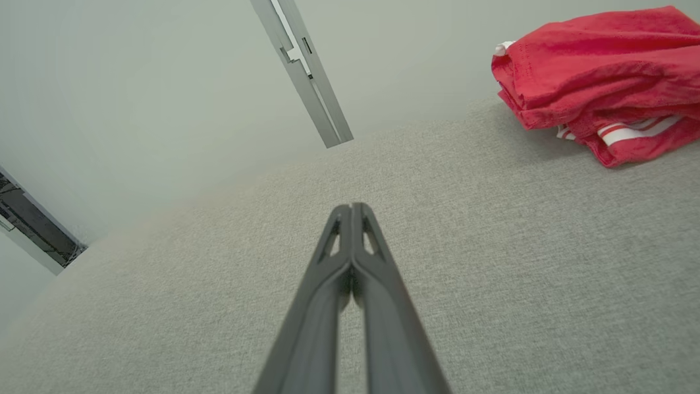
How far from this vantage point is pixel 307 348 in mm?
61

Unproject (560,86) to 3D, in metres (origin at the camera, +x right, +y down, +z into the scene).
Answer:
(0.158, -0.083, 0.244)

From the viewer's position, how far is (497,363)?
7.16 inches

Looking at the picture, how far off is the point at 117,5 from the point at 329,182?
686 mm

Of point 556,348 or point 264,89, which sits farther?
point 264,89

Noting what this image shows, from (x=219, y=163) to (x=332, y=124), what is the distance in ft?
1.119

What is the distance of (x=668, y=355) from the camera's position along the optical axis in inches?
6.12

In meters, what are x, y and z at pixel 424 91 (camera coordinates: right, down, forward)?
(0.170, -0.241, 0.741)

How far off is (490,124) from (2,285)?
1156 mm

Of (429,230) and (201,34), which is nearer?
(429,230)

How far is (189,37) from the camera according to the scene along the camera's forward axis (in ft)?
2.301

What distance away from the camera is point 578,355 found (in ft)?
0.558

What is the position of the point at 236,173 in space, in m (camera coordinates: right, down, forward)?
(-0.320, -0.066, 0.906)

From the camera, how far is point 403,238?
10.67 inches

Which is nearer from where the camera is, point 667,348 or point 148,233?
point 667,348

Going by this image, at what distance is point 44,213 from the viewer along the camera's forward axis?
102.6 centimetres

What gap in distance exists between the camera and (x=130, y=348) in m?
0.305

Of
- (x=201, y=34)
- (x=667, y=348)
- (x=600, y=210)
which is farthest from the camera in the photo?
(x=201, y=34)

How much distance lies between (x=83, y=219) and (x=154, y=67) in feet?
2.181

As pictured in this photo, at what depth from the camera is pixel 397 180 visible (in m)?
0.342

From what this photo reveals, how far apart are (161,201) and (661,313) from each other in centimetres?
111.0

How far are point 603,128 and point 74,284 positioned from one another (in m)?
0.700

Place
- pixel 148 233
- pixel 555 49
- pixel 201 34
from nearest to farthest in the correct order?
1. pixel 555 49
2. pixel 148 233
3. pixel 201 34
